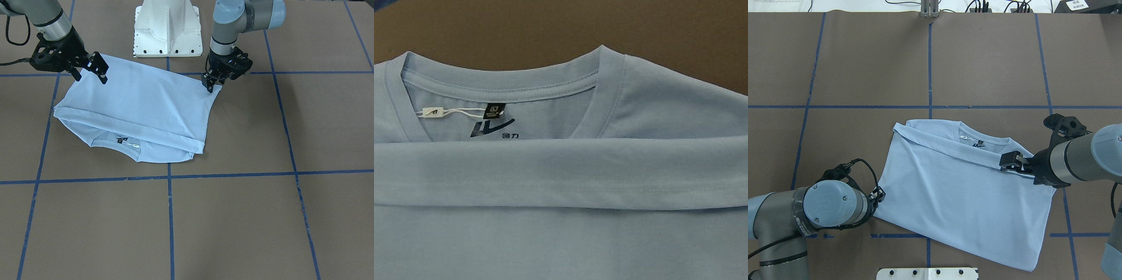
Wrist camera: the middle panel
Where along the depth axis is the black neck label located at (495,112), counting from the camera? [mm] 299
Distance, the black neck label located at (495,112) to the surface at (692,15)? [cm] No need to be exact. 16
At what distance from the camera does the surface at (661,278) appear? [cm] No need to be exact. 27
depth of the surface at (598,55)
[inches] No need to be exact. 11
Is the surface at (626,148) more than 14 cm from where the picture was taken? Yes.
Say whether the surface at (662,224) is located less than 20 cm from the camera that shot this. No.
